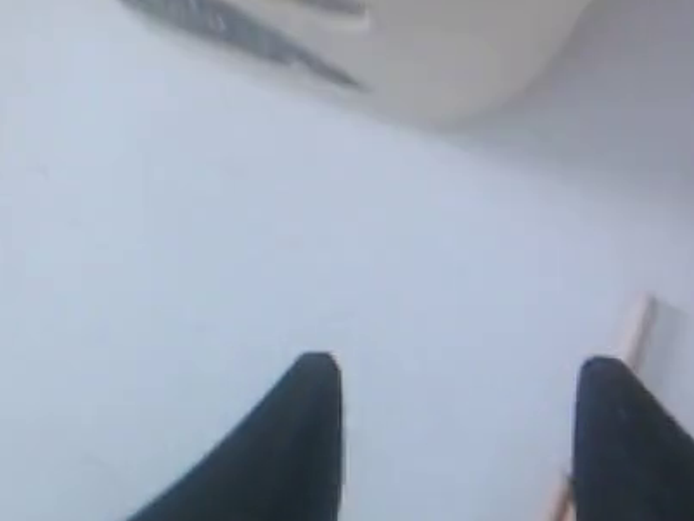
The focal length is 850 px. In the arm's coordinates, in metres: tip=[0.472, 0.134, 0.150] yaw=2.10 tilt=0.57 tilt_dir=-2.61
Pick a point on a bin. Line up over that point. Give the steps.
Bin: pixel (436, 4)
Going straight down, the gripper lands at: (452, 431)
Offset right in the picture ~ -0.006 m
Offset up in the picture ~ 0.077 m
Picture right, in the arm's axes = (cos(yaw), sin(yaw)) = (cos(2.10), sin(2.10)) = (-0.505, 0.863)
Picture up, in the arm's axes = (-sin(yaw), cos(yaw)) = (-0.863, -0.505)
Move = offset right * picture right + offset up * picture up = -0.006 * (-0.505, 0.863) + 0.077 * (-0.863, -0.505) = (-0.063, -0.044) m
New position = tip + move = (0.472, 0.134) + (-0.063, -0.044) = (0.409, 0.090) m
Length of the move = sqrt((-0.063)**2 + (-0.044)**2) = 0.077 m
Lined up to begin with (within 0.02 m)? 0.077 >= 0.02, so no
